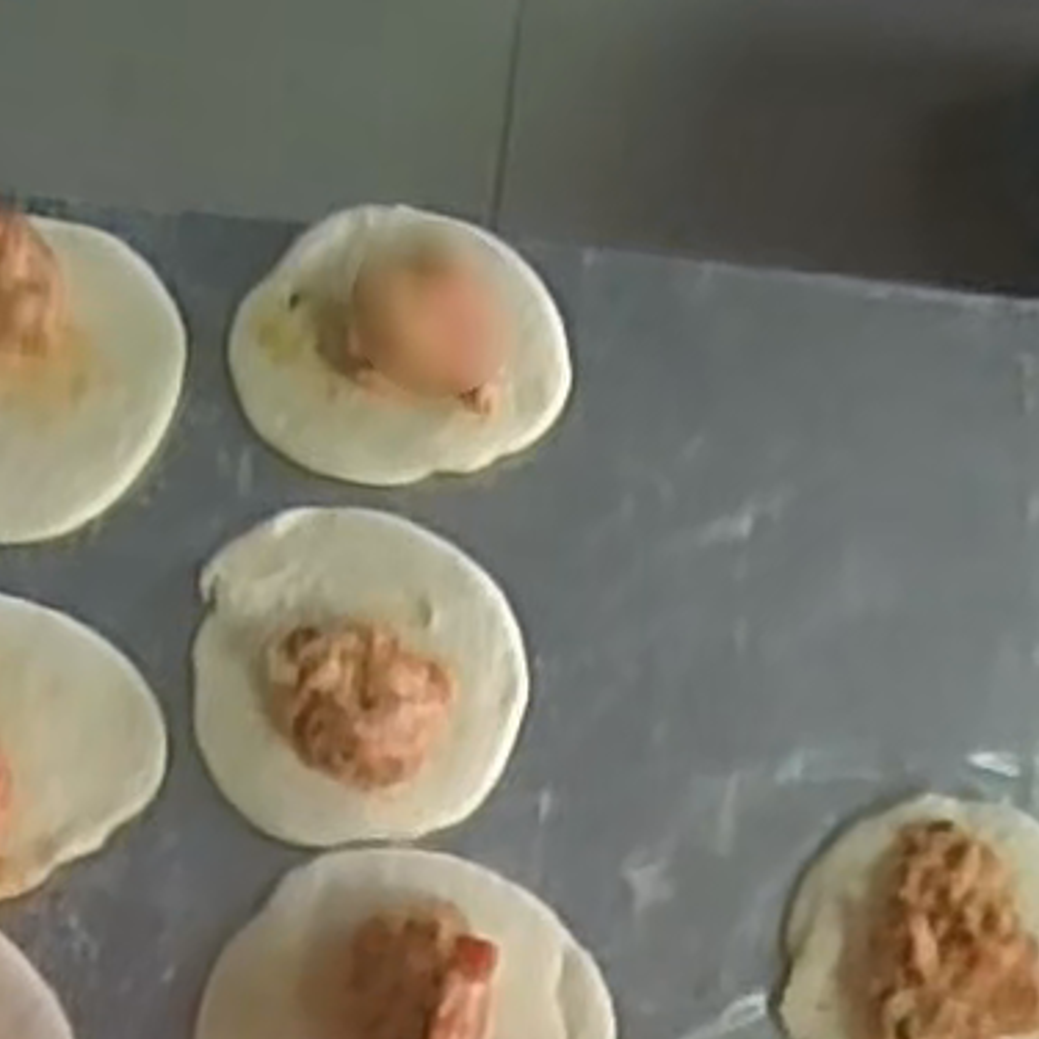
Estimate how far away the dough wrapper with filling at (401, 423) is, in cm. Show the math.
Edges: (226, 349), (570, 351)
Actual span ~ 9.8 cm
Apparent span = sqrt((570 - 226)**2 + (351 - 349)**2) = 344 px
Focal length ~ 1980 px
Depth = focal length * actual span / apparent span = 1980 * 9.8 / 344 = 56.4 cm
